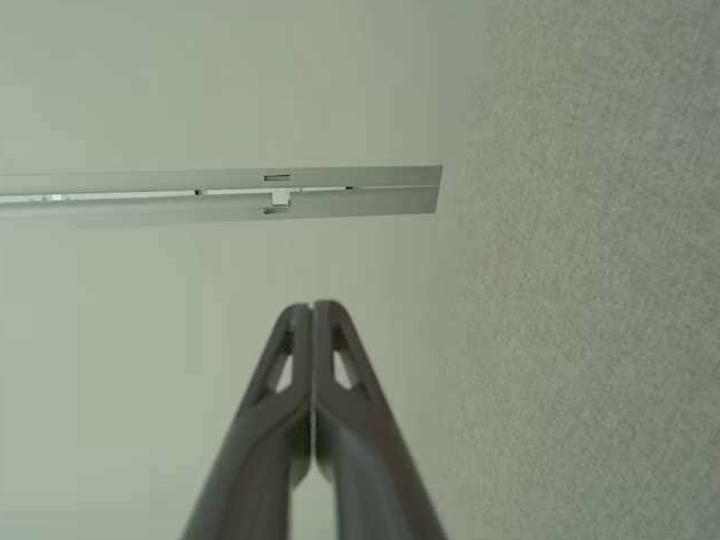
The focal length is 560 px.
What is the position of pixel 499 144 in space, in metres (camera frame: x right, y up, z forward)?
(0.075, 0.069, 0.317)

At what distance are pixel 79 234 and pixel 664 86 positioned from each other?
0.747 metres

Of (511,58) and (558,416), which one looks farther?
(511,58)

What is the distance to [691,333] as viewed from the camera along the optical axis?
182 millimetres

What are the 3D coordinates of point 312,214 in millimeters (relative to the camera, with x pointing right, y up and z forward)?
(-69, 80, 803)

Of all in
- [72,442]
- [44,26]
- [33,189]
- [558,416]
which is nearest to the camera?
[558,416]

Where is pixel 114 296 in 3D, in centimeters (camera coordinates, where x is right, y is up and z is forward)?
(-37.0, -4.1, 80.8)

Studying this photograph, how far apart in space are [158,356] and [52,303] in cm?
18.3

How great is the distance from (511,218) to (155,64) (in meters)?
0.540

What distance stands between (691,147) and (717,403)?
0.252ft

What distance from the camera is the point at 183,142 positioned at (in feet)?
2.361

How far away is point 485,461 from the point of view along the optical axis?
0.338 meters

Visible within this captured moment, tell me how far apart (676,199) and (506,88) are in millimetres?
141

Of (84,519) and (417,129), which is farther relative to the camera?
(84,519)

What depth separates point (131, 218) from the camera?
2.475 ft

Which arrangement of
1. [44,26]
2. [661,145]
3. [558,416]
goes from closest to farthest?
1. [661,145]
2. [558,416]
3. [44,26]

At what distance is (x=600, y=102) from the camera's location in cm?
22.5

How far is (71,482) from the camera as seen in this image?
984mm

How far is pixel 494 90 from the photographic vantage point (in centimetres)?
32.5

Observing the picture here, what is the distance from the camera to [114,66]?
2.159 ft

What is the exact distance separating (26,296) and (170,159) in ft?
1.020

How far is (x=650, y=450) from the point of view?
20.0 centimetres

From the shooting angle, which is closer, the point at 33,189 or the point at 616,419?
the point at 616,419
